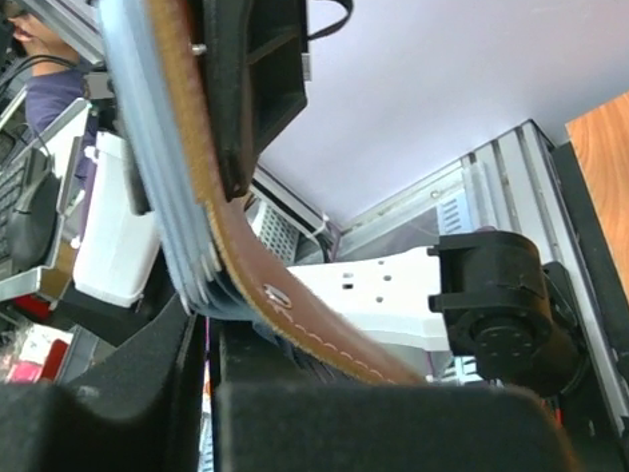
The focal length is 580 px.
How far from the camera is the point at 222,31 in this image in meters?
0.135

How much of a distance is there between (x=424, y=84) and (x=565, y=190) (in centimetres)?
18.5

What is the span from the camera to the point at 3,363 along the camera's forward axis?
132.61 inches

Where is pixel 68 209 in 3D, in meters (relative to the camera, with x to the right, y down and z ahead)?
(-0.230, -0.025, 0.513)

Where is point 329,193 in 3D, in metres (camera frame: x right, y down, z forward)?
(0.017, -0.059, 0.792)

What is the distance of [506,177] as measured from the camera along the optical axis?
0.664 meters

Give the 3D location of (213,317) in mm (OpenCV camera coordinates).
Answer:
(-19, 15, 106)

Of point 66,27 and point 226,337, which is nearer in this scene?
point 226,337

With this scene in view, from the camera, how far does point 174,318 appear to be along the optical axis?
4.25 inches

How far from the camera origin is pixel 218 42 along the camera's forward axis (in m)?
0.135

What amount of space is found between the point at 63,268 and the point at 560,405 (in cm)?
42.0

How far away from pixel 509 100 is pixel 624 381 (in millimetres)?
333

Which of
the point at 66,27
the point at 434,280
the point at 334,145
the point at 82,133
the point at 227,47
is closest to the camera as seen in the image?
the point at 227,47

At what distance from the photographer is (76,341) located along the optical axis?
3482mm

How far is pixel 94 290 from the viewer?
428 millimetres

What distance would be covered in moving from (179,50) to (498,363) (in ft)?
1.262

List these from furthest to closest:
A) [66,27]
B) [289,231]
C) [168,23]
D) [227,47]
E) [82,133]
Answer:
[289,231], [66,27], [82,133], [227,47], [168,23]

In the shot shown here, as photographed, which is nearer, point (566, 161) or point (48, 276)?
point (48, 276)

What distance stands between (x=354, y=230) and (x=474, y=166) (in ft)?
0.593

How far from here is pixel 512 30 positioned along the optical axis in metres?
0.613

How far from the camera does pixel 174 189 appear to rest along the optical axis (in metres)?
0.094

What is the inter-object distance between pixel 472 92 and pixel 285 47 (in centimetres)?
53.7

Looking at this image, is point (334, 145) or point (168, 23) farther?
point (334, 145)
